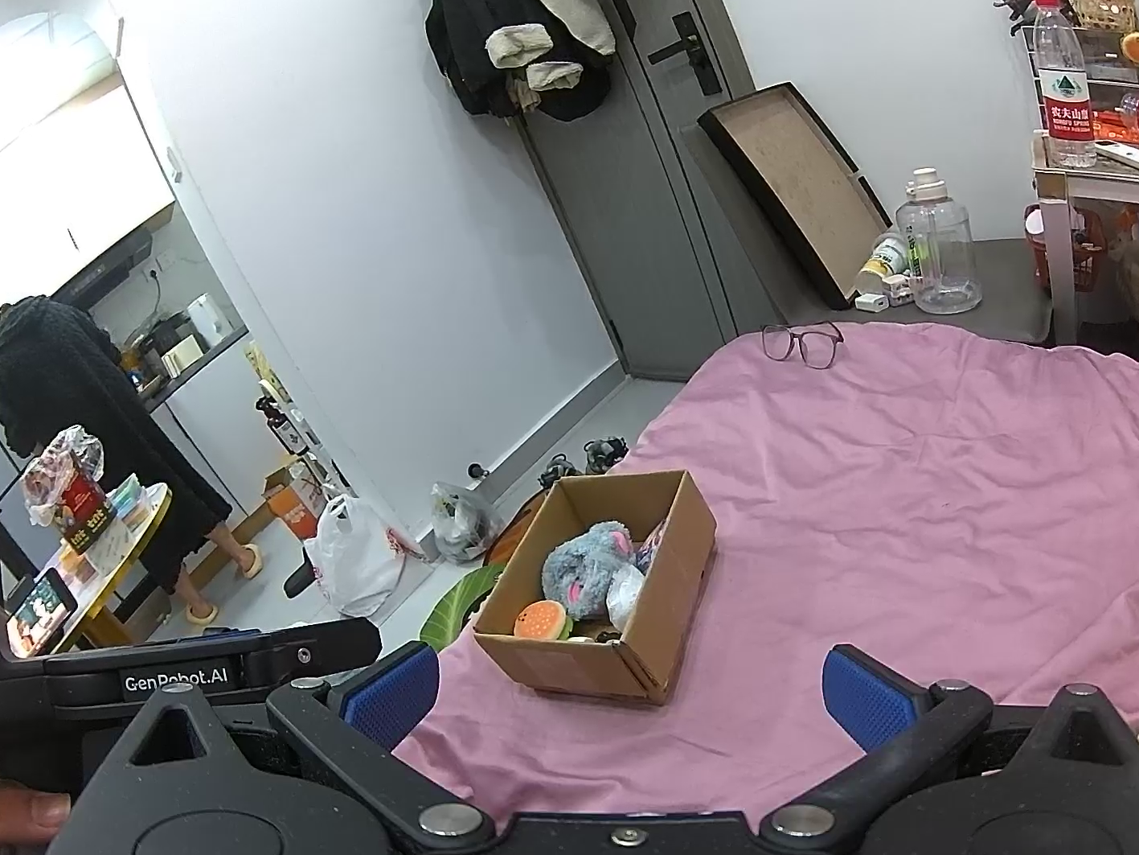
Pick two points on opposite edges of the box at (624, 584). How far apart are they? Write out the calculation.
True span ≈ 18.3 cm
Edge pixels: (515, 553), (696, 605)
Span in the image = √((696 − 515)² + (605 − 553)²) = 188 px
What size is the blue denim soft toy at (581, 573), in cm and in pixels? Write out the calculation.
True span ≈ 9.3 cm
Edge pixels: (566, 609), (604, 522)
Span in the image = √((604 − 566)² + (609 − 522)²) = 95 px
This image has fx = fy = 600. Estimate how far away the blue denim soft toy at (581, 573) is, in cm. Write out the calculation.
Depth = focal length × true span / span in the image = 600 × 9.3 / 95 = 58.7 cm
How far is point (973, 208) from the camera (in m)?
0.97
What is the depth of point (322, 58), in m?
1.07
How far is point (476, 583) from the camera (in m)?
1.48
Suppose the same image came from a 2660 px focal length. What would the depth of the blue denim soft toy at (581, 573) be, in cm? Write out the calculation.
Depth = focal length × true span / span in the image = 2660 × 9.3 / 95 = 260.4 cm
